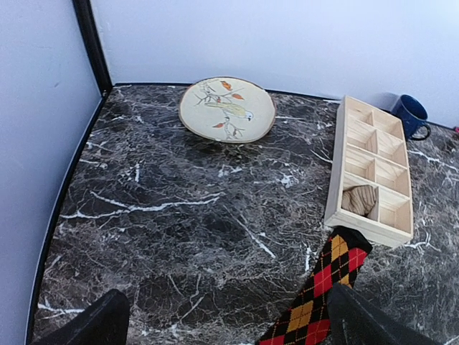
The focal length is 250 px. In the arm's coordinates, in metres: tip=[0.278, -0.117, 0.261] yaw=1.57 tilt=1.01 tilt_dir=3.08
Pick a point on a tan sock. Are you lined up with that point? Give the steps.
Tan sock: at (358, 200)
Going straight down, the gripper lands at: (210, 315)
Gap right in the image ~ 0.247 m
Gap up in the image ~ 0.161 m
Image right, in the arm's axes = (cos(yaw), sin(yaw)) = (cos(1.57), sin(1.57)) = (0.001, 1.000)
Image up, in the arm's axes = (-sin(yaw), cos(yaw)) = (-1.000, 0.001)
Move = gap right * image right + gap up * image up = 0.247 * (0.001, 1.000) + 0.161 * (-1.000, 0.001) = (-0.161, 0.247) m
Target = tip + move = (0.278, -0.117) + (-0.161, 0.247) = (0.117, 0.130) m
Length of the move = sqrt((-0.161)**2 + 0.247**2) = 0.295 m
Lined up (within 0.02 m)? 0.295 >= 0.02, so no
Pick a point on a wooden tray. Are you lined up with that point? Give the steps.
Wooden tray: at (373, 173)
Going straight down, the gripper lands at: (210, 315)
Gap right in the image ~ 0.304 m
Gap up in the image ~ 0.220 m
Image right, in the arm's axes = (cos(yaw), sin(yaw)) = (cos(1.57), sin(1.57)) = (0.001, 1.000)
Image up, in the arm's axes = (-sin(yaw), cos(yaw)) = (-1.000, 0.001)
Move = gap right * image right + gap up * image up = 0.304 * (0.001, 1.000) + 0.220 * (-1.000, 0.001) = (-0.220, 0.304) m
Target = tip + move = (0.278, -0.117) + (-0.220, 0.304) = (0.058, 0.187) m
Length of the move = sqrt((-0.220)**2 + 0.304**2) = 0.375 m
Lined up (within 0.02 m)? 0.375 >= 0.02, so no
